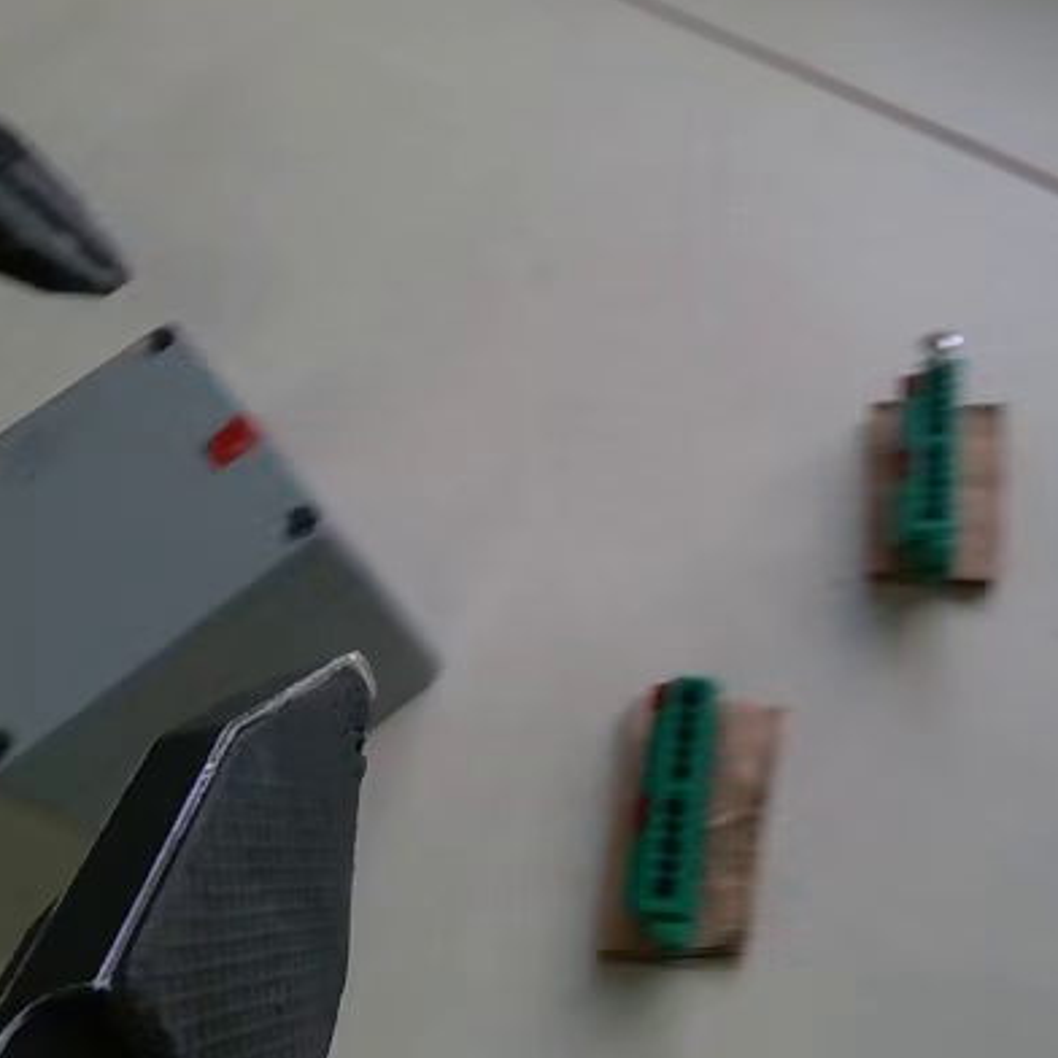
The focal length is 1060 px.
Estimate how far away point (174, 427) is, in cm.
20.3
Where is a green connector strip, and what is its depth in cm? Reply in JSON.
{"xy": [667, 865], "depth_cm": 18.6}
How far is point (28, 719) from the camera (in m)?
0.174
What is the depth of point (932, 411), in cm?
21.8
